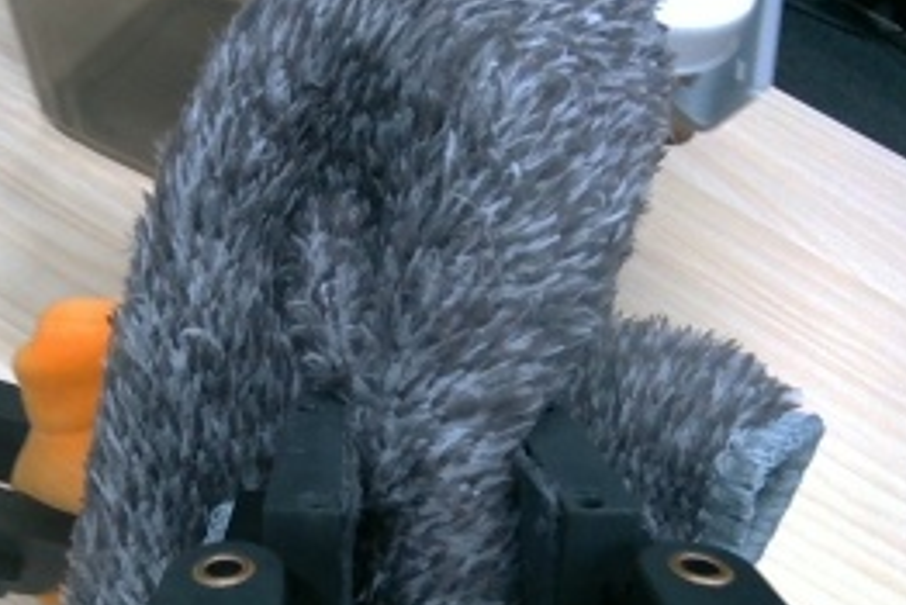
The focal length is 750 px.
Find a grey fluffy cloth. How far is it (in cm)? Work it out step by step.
Location: (413, 153)
Opposite edges: (119, 328), (808, 461)
Size in the image = sqrt((808 - 119)^2 + (461 - 328)^2) = 702 px
Actual size ≈ 9.0 cm
Depth = focal length * actual size / size in the image = 750 * 9.0 / 702 = 9.6 cm
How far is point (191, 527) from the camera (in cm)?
8.8
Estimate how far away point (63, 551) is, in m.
0.134
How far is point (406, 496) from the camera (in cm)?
8.5
